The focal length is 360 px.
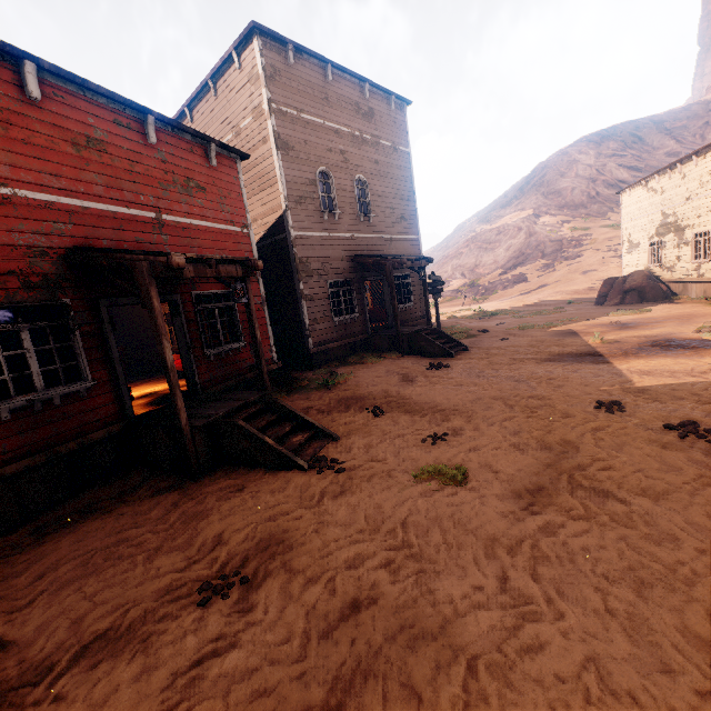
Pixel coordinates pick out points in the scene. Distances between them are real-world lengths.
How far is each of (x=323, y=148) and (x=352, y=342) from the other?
7300mm

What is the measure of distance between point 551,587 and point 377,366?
9.02 m

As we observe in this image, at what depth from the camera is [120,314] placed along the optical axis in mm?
13398

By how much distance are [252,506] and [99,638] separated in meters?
1.98

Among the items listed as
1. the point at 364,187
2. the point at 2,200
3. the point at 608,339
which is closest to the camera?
the point at 2,200

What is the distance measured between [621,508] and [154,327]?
651 centimetres

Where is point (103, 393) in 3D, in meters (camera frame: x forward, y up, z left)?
(6.46, -0.70, 4.57)

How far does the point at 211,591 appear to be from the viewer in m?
3.48

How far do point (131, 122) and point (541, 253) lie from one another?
47.8 metres

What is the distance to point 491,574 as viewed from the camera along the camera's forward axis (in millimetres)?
3186

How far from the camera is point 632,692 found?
216cm

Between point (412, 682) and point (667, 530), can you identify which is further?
point (667, 530)

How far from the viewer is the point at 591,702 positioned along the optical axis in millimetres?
2152

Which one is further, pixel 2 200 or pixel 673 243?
pixel 673 243

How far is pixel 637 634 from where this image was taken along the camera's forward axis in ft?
8.21

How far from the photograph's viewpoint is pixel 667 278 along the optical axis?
2091 cm

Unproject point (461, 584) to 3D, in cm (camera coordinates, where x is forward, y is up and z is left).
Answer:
(313, -202, -93)

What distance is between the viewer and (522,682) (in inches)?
91.4

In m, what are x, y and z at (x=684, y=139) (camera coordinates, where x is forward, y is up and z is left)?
(59.56, 36.20, -55.19)

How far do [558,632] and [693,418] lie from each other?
483 centimetres

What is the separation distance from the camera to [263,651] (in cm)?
278

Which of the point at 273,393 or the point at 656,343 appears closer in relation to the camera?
the point at 273,393

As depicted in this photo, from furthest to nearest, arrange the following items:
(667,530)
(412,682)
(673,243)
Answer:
1. (673,243)
2. (667,530)
3. (412,682)
